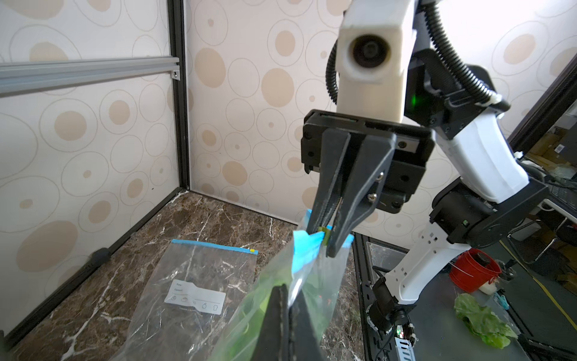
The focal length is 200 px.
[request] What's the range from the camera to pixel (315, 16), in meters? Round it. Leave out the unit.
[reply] 0.53
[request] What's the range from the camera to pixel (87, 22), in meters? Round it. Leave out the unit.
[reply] 0.39
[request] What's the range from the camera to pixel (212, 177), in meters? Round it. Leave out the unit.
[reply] 0.85
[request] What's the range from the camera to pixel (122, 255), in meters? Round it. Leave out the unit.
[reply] 0.55
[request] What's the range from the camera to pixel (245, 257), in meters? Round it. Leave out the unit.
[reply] 0.63
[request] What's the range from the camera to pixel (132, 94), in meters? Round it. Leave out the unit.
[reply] 0.54
